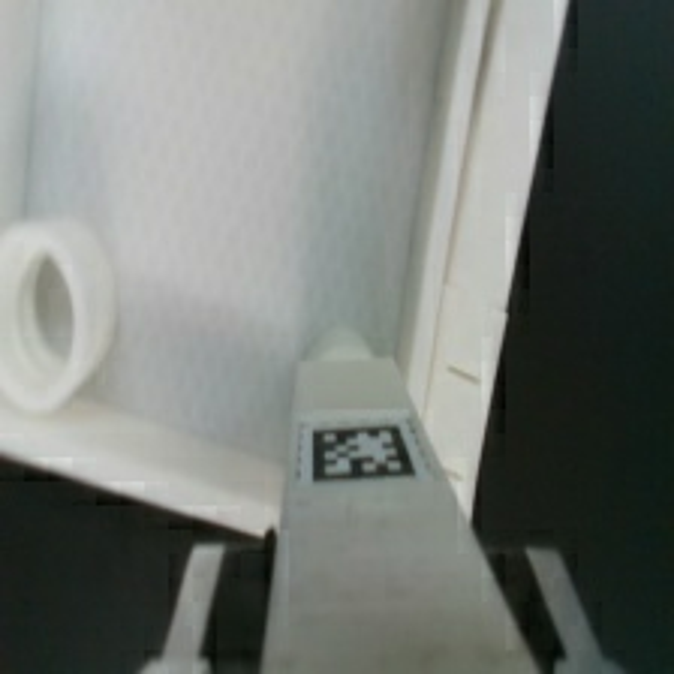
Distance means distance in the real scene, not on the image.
The distance separating the spot at (176,46) and the spot at (329,314) is roughly 77 mm.
The z-distance from the camera to the spot at (209,296) is 180 mm.
The range from the camera to the spot at (302,194) is 178 mm.
In camera coordinates, the round socket located at (43,308) has a depth of 174 mm.
The photo places the spot at (22,461) at a depth of 183 mm.
The z-distance from the camera to the spot at (329,314) is 183 mm.
The estimated depth of the spot at (52,567) from the camera is 188 mm.
In this image, the depth of the spot at (176,46) is roughly 171 mm.
